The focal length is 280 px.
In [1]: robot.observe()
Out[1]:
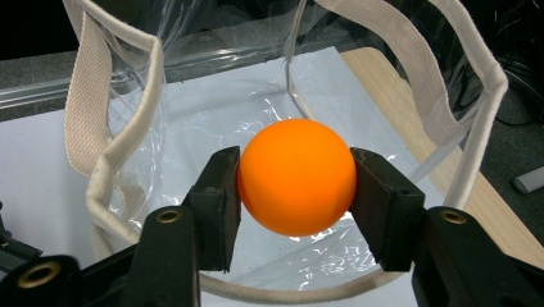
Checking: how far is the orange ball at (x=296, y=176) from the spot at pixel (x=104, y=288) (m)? 0.055 meters
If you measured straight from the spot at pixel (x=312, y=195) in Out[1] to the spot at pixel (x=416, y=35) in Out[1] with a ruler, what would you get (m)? 0.198 meters
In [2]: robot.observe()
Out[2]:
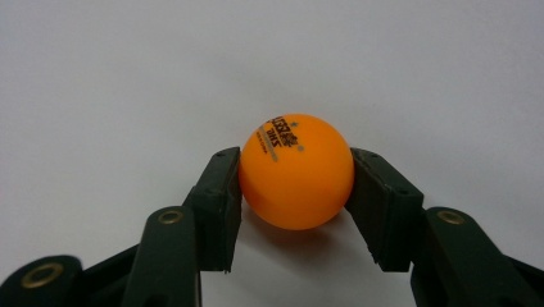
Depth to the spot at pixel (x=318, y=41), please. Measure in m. 0.149 meters
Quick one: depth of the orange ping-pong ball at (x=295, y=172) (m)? 0.070 meters
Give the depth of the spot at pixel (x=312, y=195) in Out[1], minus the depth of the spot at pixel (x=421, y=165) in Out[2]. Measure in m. -0.047 meters
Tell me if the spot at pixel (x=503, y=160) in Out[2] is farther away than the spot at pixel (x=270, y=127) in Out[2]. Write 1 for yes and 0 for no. 1
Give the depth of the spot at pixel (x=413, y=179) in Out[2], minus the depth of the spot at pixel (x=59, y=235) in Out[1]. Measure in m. -0.147 meters
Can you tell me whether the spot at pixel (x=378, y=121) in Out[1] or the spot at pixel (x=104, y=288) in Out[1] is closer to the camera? The spot at pixel (x=104, y=288) in Out[1]
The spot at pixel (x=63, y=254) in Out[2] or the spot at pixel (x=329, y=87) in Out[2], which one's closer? The spot at pixel (x=63, y=254) in Out[2]
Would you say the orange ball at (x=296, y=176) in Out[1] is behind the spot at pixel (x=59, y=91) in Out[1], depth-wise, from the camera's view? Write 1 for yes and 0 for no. 0
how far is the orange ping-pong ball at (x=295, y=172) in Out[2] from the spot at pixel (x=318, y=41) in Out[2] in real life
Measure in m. 0.104 meters
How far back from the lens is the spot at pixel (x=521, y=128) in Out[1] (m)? 1.281 meters
